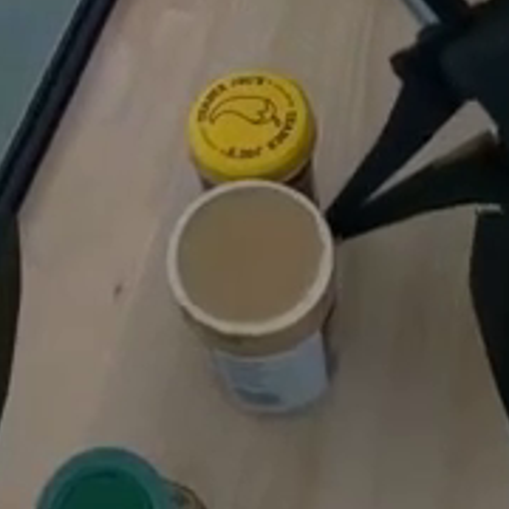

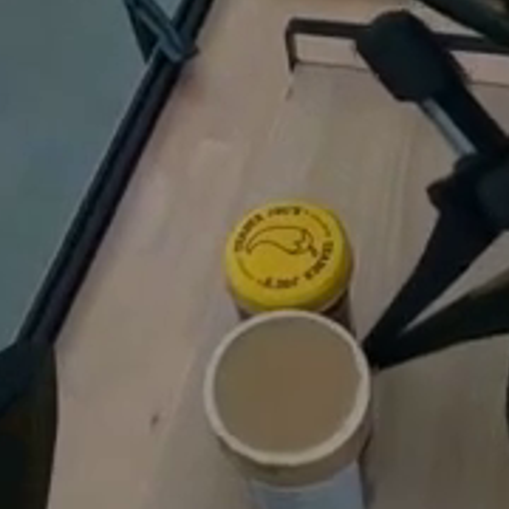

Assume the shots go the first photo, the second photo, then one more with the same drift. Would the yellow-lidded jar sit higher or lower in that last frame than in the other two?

lower

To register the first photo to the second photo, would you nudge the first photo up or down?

down

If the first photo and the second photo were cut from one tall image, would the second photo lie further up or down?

up

